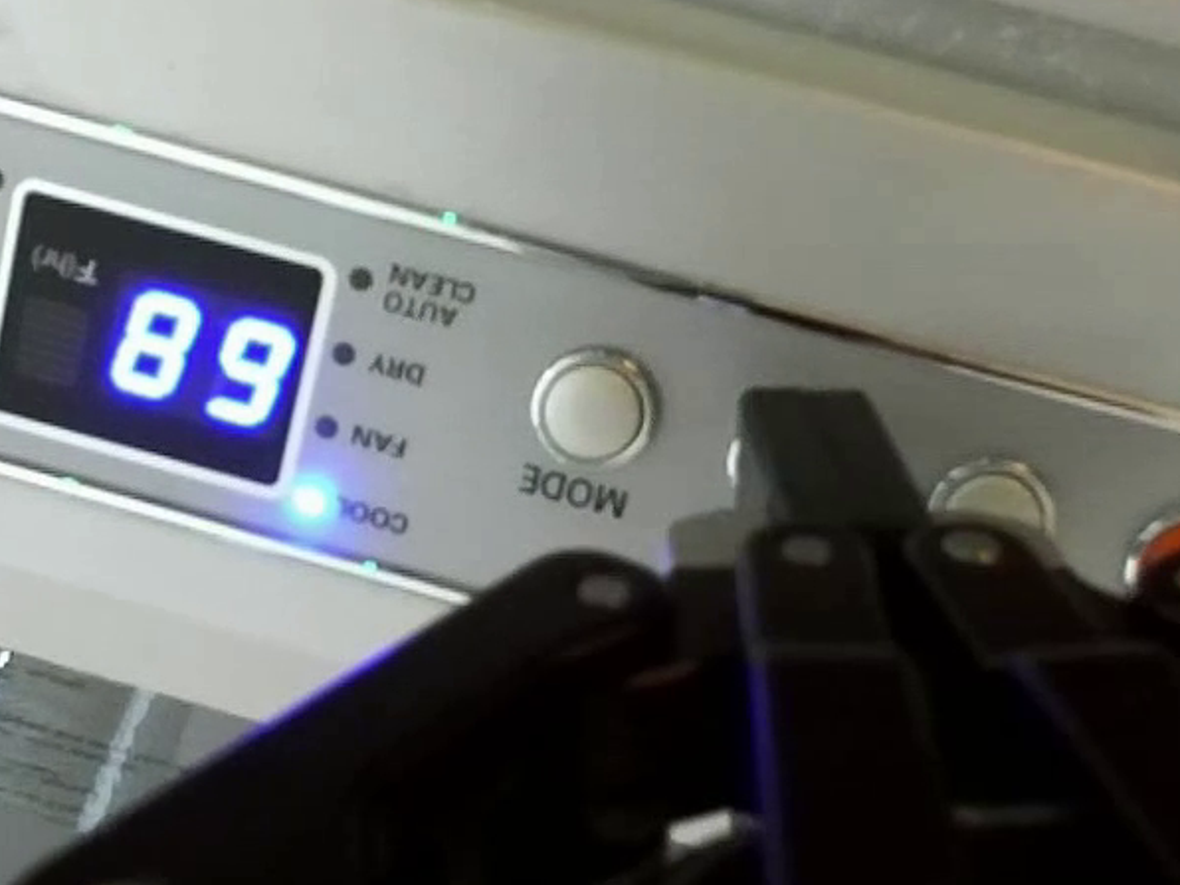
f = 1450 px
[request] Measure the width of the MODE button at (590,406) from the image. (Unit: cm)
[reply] 1.5 cm
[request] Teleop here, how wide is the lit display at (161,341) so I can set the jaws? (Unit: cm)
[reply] 4.1 cm
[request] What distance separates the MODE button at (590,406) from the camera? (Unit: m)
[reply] 0.182 m
